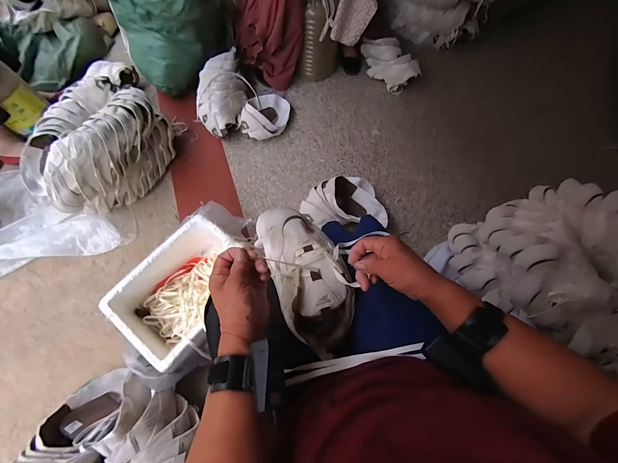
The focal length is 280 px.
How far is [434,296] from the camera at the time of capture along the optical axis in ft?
1.106

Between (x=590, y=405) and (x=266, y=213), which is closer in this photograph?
(x=590, y=405)

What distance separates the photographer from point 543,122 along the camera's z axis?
1.244 meters

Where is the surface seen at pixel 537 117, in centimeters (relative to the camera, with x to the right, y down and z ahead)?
(102.5, -50.9, 125.4)

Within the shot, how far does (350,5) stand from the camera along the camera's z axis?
1083mm

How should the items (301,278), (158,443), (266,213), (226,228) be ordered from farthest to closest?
(226,228) → (158,443) → (266,213) → (301,278)

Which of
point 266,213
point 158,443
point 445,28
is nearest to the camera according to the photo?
point 266,213

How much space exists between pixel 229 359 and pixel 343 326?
188 millimetres

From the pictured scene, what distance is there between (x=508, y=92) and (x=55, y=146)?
1842 mm

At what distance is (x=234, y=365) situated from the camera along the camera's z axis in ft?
1.036

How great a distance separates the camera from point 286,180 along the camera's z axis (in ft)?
3.485

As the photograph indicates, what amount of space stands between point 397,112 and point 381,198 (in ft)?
1.546

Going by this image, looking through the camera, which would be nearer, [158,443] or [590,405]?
[590,405]

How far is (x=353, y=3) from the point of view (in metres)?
1.084

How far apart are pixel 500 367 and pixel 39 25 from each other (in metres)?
2.106

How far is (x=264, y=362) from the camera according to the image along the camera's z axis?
29.7 cm

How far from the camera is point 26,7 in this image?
1284 millimetres

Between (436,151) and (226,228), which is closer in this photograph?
(226,228)

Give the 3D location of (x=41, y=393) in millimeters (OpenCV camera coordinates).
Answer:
(-763, 463, 799)

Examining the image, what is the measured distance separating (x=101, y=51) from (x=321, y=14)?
1101 mm

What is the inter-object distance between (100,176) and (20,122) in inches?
21.92

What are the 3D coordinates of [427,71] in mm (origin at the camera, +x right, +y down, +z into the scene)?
(559, -754, 1322)

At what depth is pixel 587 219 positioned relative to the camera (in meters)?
0.678
